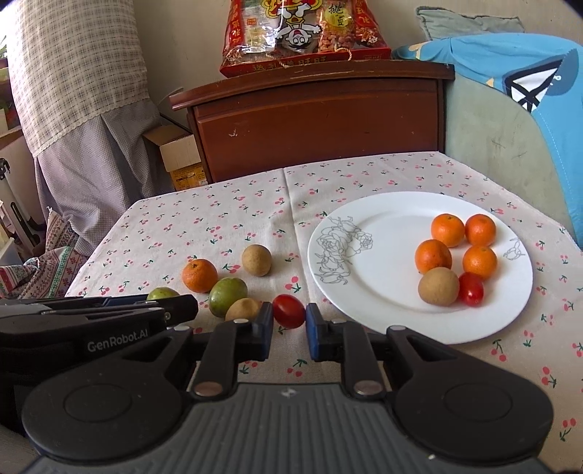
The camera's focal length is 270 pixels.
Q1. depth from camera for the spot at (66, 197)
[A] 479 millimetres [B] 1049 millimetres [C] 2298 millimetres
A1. [A] 479 millimetres

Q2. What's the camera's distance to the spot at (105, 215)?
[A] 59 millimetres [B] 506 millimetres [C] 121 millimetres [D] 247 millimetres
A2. [B] 506 millimetres

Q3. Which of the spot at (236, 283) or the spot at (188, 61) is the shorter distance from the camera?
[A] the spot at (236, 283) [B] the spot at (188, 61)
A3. [A] the spot at (236, 283)

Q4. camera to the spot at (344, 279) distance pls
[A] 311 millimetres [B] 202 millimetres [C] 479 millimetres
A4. [B] 202 millimetres

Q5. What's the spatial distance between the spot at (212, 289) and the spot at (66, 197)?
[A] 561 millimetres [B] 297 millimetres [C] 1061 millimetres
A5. [A] 561 millimetres

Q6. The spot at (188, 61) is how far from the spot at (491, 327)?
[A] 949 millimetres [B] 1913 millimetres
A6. [A] 949 millimetres

